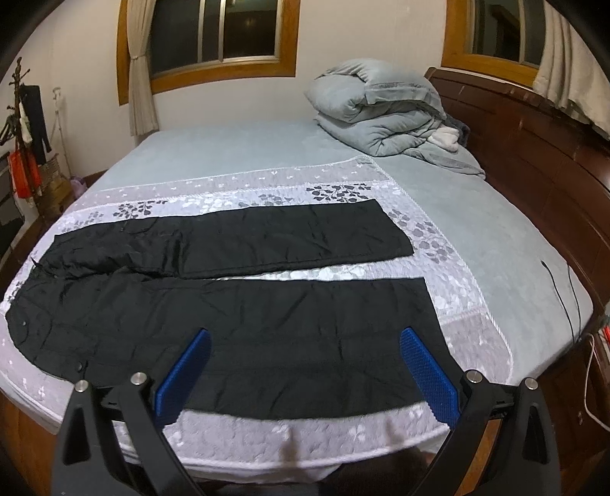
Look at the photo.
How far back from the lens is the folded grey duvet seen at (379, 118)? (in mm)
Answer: 931 mm
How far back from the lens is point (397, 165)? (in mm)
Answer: 852 mm
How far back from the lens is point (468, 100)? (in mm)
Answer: 972 mm
